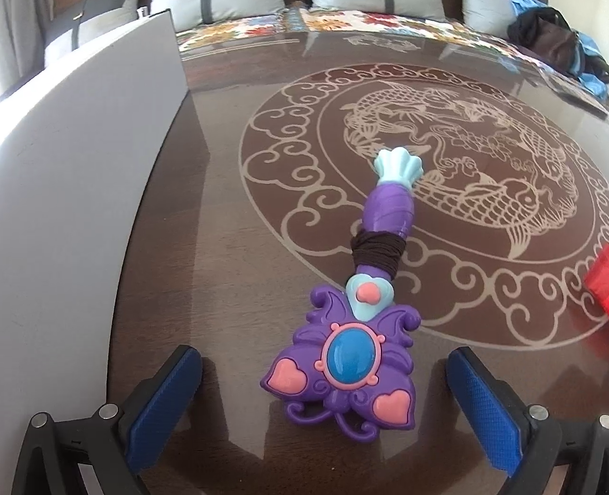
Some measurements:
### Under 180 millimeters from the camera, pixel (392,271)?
Yes.

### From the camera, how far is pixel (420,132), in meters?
Approximately 0.198 meters.

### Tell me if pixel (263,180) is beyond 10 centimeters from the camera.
Yes.

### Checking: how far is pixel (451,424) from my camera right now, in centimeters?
Approximately 9.0 centimeters.

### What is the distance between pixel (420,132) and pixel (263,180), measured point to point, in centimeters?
Approximately 12.4 centimeters.

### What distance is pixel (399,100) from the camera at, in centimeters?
Approximately 22.9 centimeters.

